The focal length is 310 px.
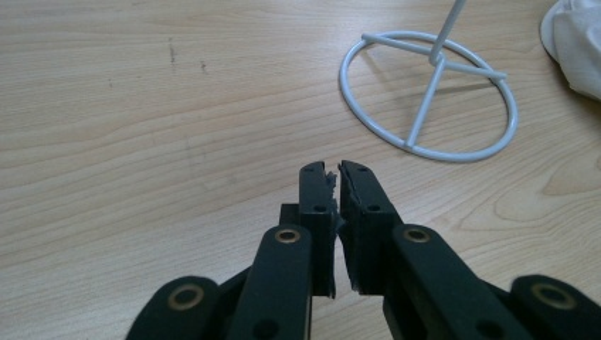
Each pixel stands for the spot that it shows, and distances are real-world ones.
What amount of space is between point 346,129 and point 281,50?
0.09 metres

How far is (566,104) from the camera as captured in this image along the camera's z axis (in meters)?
0.25

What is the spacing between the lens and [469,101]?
23.6cm

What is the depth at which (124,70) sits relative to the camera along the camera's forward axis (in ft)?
0.71

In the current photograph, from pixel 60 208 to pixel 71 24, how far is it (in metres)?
0.16

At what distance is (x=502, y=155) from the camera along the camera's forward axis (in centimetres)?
21.0

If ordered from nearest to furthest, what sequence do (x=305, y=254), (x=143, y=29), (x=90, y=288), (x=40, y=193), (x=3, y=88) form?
(x=305, y=254) → (x=90, y=288) → (x=40, y=193) → (x=3, y=88) → (x=143, y=29)

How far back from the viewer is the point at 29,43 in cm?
22.2

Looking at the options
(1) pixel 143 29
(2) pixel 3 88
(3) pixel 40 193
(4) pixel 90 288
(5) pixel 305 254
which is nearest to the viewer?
(5) pixel 305 254

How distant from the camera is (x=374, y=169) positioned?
19.2cm

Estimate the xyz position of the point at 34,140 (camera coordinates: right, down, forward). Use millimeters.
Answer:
(-156, -17, 179)

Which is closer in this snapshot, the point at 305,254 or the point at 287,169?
the point at 305,254

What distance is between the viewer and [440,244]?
0.07m

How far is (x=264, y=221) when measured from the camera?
0.17 meters

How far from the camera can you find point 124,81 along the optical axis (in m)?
0.21

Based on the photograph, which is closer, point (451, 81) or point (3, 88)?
point (3, 88)

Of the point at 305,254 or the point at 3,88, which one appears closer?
the point at 305,254

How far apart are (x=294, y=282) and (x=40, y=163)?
18.7 cm

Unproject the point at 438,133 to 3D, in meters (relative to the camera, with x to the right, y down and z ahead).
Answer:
(0.096, -0.025, 0.214)

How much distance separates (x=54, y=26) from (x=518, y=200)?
35.2 cm

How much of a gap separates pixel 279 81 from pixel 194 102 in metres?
0.06

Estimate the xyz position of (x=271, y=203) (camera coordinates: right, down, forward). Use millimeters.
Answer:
(-16, 18, 173)

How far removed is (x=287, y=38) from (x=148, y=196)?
0.549ft
